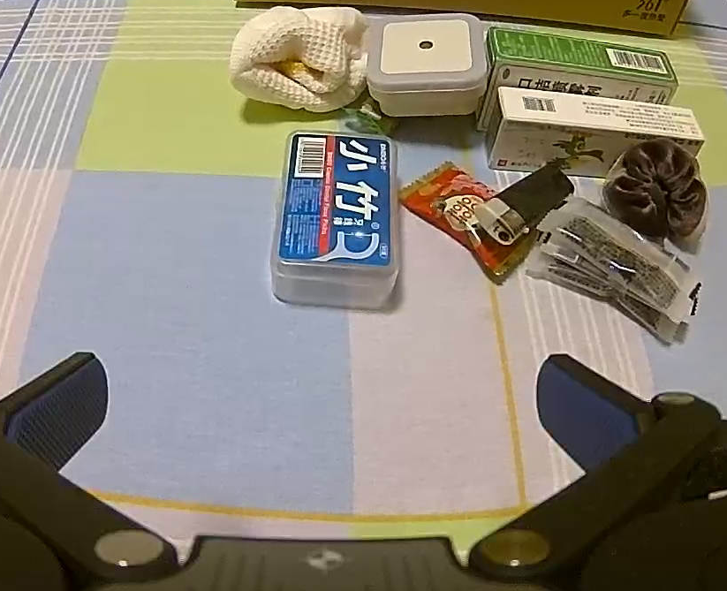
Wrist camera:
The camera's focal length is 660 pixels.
(1) Could you work out the distance between point <186, 336> and point <18, 296>? I need it in m.
Solution: Approx. 0.087 metres.
(2) Distance of point <473, 215> from the lens? I need it in m.
Solution: Approx. 0.320 metres.
(3) Order point <71, 49> and point <18, 296> by distance to the camera: which is closest?
Solution: Point <18, 296>.
(4) how far away is point <186, 336> from the camera in this shot
I need it in m.
Solution: Approx. 0.288 metres.
(5) Which is closest to the camera between point <80, 94> and point <311, 249>?
Solution: Point <311, 249>.
